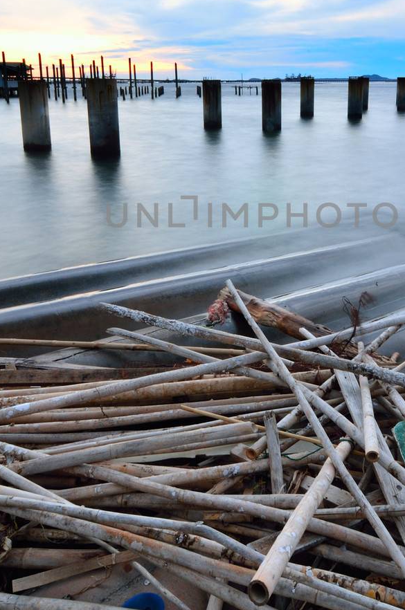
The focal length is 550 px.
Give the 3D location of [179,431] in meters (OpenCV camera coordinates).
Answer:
(-0.11, 0.64, 3.08)

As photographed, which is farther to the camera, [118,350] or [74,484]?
[118,350]

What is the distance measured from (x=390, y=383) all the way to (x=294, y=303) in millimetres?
2636

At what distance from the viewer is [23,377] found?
402 cm

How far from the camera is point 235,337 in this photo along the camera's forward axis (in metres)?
3.79

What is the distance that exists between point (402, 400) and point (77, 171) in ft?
46.2

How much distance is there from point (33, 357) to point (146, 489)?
2235mm

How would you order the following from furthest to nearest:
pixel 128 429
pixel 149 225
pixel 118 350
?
pixel 149 225 > pixel 118 350 > pixel 128 429

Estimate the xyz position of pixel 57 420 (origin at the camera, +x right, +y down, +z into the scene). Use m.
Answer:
(-0.79, 0.62, 3.33)

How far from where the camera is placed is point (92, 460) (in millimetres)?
2901

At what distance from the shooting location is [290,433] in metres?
3.04

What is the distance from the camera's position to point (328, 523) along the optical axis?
245 cm

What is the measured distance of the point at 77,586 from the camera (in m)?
2.64

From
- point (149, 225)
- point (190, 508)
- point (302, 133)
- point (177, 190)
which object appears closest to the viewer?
point (190, 508)

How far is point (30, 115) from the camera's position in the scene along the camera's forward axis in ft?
57.9

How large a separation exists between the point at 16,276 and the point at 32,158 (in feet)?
37.9

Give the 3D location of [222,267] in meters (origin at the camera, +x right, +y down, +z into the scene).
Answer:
(0.27, -0.51, 7.09)

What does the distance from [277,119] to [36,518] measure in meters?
25.3

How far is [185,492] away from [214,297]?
373 centimetres

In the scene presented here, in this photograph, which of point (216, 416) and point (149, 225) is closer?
point (216, 416)

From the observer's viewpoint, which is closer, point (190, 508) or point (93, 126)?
point (190, 508)

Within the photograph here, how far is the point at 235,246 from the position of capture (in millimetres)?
8105

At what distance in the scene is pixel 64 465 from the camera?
290cm
